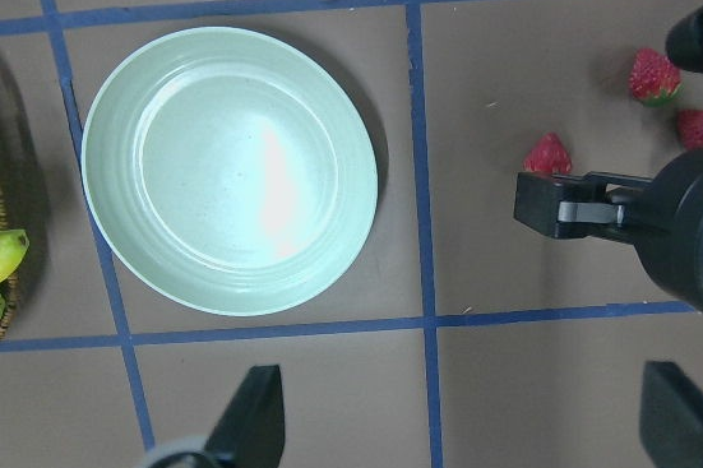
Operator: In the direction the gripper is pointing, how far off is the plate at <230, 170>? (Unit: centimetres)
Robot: 26.8
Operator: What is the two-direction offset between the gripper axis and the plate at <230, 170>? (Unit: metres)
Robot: 0.150 to the left / 0.026 up
